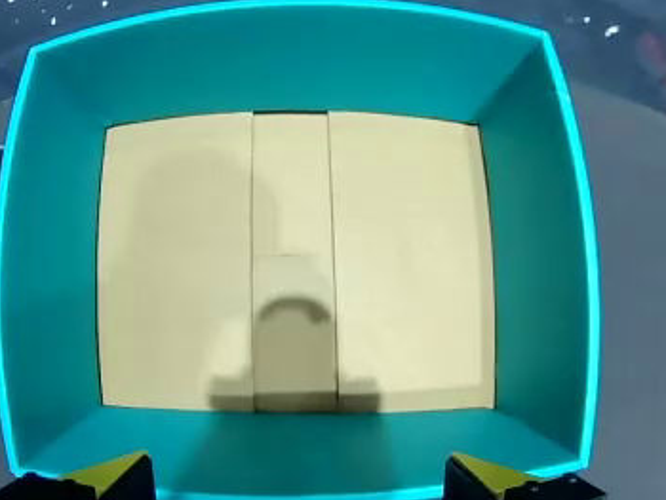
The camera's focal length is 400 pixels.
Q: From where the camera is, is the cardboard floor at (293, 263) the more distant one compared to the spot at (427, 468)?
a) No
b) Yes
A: b
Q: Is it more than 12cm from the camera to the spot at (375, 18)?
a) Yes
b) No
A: a
